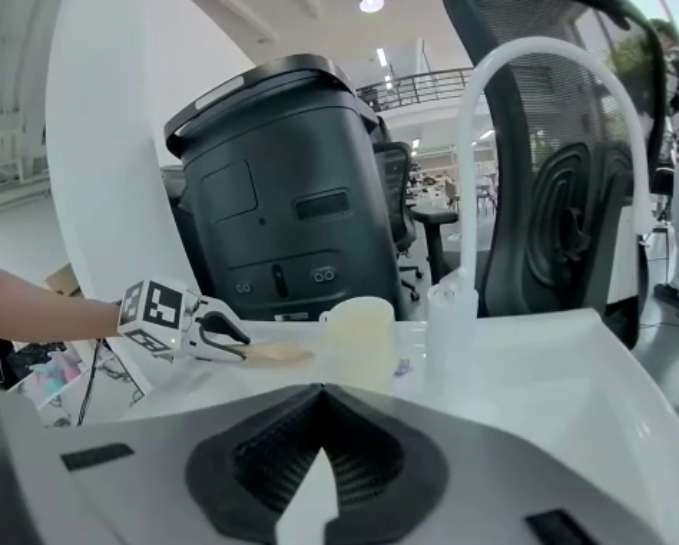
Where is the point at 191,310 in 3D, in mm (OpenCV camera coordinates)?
(-211, 54, 265)

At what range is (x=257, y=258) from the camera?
51.6 centimetres

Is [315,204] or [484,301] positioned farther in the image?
[315,204]

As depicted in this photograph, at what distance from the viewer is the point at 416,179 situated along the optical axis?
15.020 feet

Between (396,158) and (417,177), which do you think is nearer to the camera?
(396,158)

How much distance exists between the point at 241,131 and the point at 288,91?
14.1 cm

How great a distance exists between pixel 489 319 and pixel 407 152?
102.9 centimetres

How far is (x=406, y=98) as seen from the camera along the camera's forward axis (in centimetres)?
402.2

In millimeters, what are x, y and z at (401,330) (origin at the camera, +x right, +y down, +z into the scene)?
(97, 89, 324)

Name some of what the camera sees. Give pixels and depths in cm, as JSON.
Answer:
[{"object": "white arched faucet", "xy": [467, 167], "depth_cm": 16.5}]

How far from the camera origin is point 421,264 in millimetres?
1785

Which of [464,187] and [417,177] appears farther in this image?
[417,177]

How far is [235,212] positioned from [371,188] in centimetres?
33.2

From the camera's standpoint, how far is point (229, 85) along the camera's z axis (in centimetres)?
33.1

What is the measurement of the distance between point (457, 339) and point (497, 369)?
0.08 metres

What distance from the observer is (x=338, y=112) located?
1.356 feet

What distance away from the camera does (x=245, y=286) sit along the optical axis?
54.7 centimetres

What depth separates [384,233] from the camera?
520 millimetres
